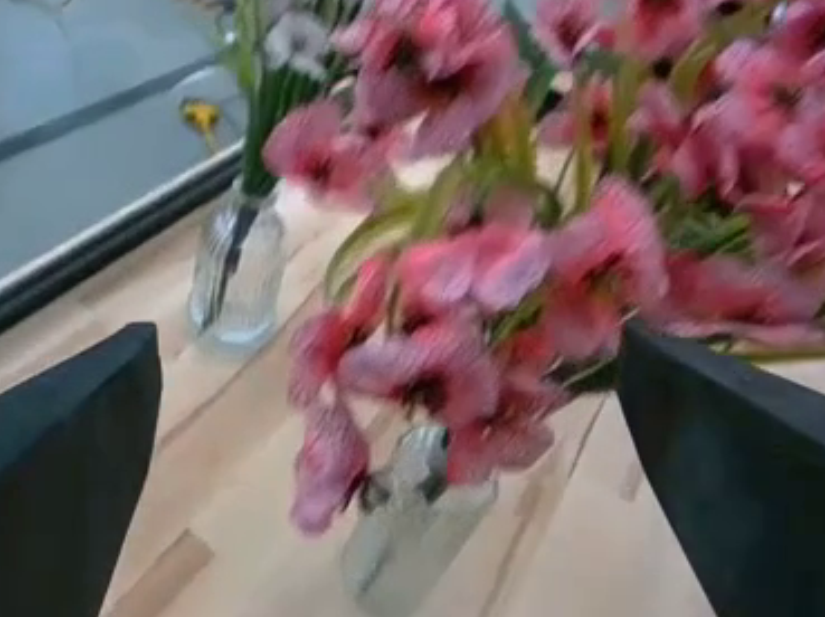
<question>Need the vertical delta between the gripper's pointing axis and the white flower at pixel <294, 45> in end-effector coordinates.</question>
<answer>Up 19 millimeters.</answer>
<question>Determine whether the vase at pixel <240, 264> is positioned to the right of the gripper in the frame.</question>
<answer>No.</answer>
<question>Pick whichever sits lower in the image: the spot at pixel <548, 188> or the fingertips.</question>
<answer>The fingertips.</answer>
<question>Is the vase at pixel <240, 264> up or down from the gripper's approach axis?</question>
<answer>Down.</answer>
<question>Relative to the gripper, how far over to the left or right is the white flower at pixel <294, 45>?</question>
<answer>Left 28 millimeters.</answer>
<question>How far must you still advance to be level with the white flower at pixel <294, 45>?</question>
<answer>Approx. 263 millimeters.</answer>
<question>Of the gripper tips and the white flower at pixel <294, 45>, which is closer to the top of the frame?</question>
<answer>The white flower at pixel <294, 45>.</answer>
